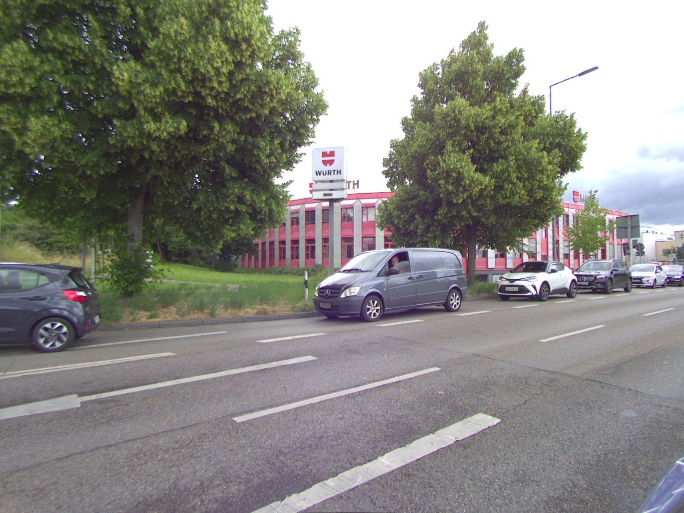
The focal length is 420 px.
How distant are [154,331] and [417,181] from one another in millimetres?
13898

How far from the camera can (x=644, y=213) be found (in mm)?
32383

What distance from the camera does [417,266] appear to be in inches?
451

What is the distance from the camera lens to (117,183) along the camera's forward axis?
36.6 ft

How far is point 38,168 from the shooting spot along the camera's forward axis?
10.6 m

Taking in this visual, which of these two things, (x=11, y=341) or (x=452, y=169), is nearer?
(x=11, y=341)

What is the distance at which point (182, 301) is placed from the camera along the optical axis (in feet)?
36.1

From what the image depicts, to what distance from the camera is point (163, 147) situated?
918 cm

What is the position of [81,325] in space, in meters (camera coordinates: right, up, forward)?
(-4.45, -1.14, 7.34)

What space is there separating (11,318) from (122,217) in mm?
5998

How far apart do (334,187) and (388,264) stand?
15.4 meters

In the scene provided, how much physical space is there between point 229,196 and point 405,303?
17.9ft

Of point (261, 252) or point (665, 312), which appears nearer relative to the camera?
point (665, 312)

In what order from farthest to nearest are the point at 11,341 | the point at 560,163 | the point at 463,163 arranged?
1. the point at 560,163
2. the point at 463,163
3. the point at 11,341

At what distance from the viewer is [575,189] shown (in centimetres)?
4802

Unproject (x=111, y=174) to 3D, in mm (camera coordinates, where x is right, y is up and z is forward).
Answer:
(-6334, 2171, 11769)

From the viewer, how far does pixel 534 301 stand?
48.6 feet

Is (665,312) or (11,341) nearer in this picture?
(11,341)

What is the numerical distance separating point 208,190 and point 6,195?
4.89 meters

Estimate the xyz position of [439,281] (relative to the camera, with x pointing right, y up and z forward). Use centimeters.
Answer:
(276, -69, 1191)

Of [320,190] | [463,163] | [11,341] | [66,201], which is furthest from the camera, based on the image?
[320,190]

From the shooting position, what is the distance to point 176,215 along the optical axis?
13422mm

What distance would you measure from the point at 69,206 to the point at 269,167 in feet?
18.6
